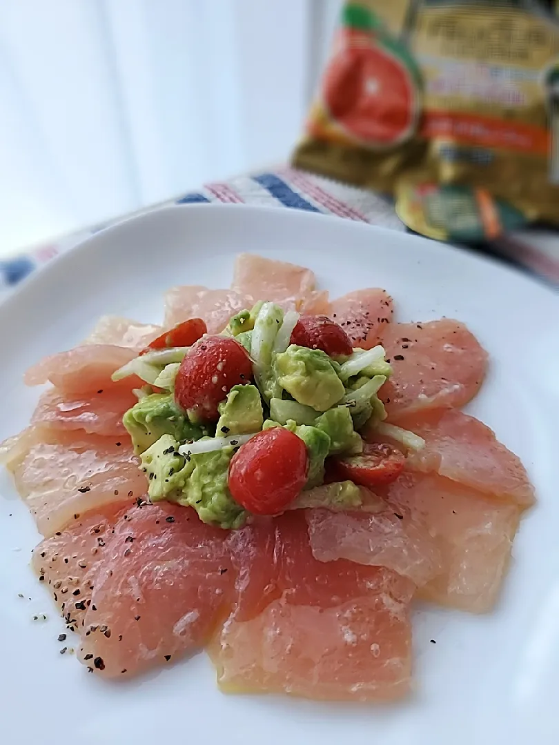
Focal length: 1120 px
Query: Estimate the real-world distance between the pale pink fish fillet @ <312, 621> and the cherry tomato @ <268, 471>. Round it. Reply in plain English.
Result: The Euclidean distance from the pale pink fish fillet @ <312, 621> to the cherry tomato @ <268, 471> measures 0.05 metres.
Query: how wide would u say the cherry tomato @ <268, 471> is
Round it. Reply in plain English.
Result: The cherry tomato @ <268, 471> is approximately 0.02 metres in width.
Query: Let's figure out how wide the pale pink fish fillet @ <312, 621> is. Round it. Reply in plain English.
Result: The breadth of the pale pink fish fillet @ <312, 621> is about 0.04 metres.
